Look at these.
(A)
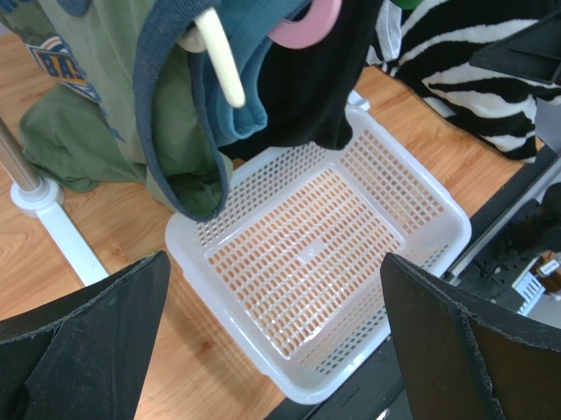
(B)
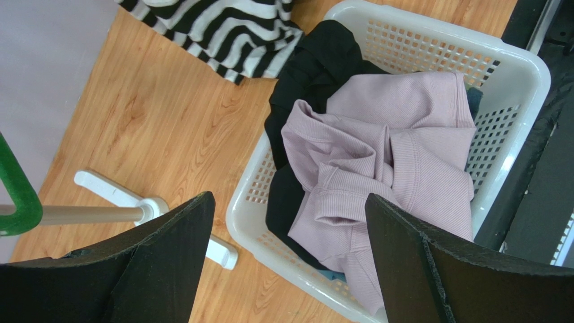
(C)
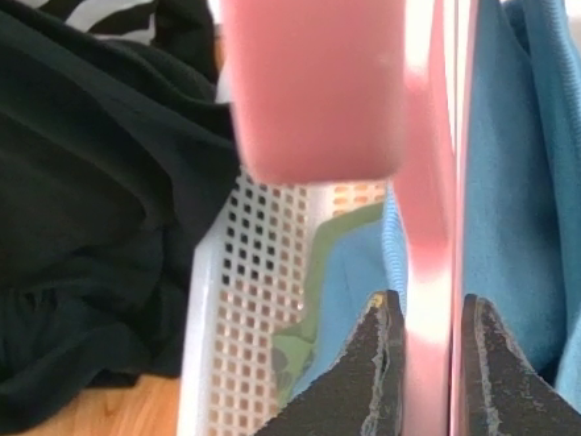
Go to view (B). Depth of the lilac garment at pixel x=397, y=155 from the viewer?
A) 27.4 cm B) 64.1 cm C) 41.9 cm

A

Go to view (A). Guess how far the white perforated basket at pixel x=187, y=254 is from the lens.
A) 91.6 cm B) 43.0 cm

B

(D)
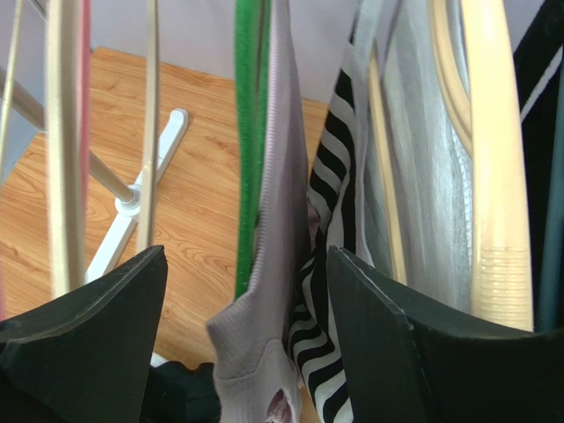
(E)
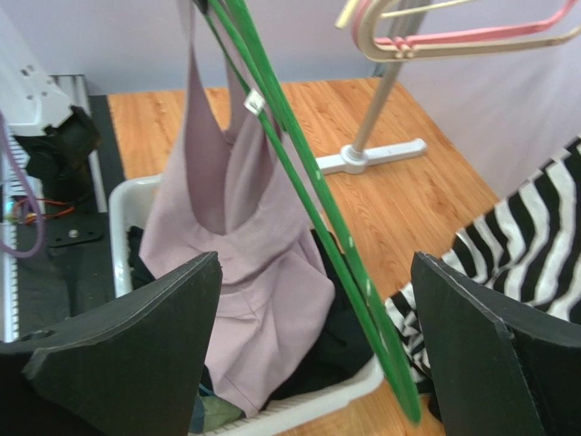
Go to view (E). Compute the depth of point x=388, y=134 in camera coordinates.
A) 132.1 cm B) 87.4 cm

B

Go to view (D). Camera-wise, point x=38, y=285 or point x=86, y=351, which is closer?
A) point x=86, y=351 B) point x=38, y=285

A

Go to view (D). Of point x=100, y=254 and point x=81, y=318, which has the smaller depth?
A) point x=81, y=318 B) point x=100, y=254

A

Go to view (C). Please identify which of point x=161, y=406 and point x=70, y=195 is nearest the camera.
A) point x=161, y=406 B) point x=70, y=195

B

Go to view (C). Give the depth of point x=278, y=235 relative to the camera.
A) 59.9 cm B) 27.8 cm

A

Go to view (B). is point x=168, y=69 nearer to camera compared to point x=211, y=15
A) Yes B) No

B

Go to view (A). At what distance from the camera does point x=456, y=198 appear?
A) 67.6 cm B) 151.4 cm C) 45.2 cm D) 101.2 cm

A

